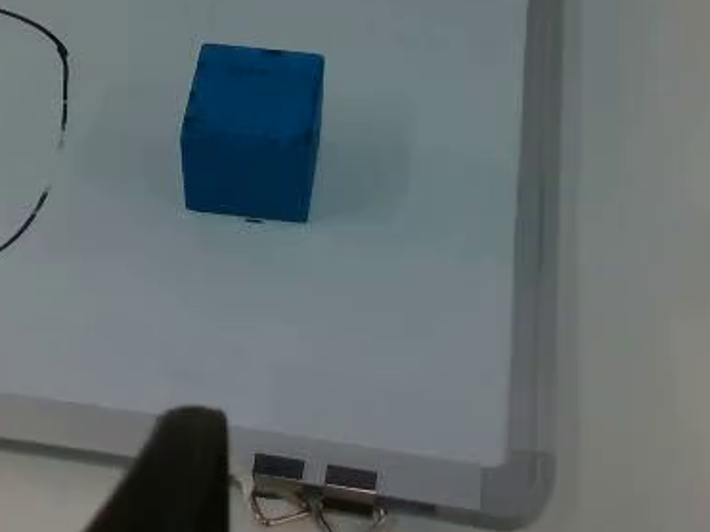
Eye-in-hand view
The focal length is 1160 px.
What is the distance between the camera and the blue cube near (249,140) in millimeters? 432 millimetres
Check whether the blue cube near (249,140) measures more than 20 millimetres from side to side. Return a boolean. true
